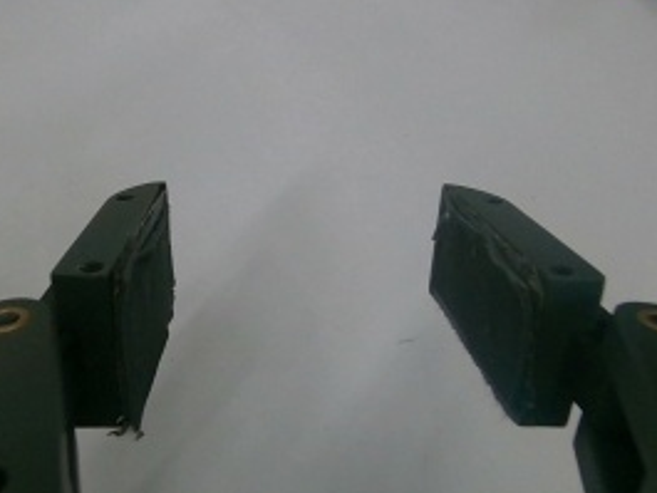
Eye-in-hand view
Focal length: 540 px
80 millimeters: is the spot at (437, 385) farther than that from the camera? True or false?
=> true
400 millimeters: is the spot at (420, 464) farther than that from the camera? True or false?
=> false
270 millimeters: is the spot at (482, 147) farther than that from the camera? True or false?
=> false
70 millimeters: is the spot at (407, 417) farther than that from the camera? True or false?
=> true
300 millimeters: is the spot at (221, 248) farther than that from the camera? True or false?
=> false
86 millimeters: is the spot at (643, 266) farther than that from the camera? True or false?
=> true
